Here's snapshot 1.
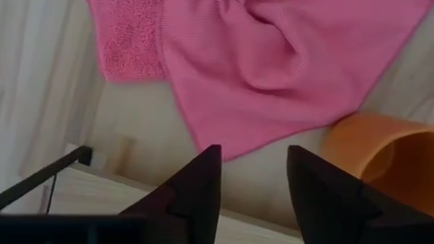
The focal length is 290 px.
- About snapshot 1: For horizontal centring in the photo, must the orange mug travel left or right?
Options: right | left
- left
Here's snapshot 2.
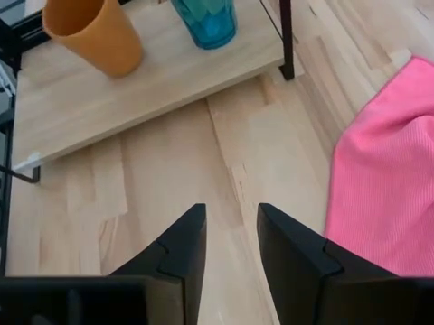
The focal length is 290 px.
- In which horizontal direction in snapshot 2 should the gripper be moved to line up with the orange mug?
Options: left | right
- left
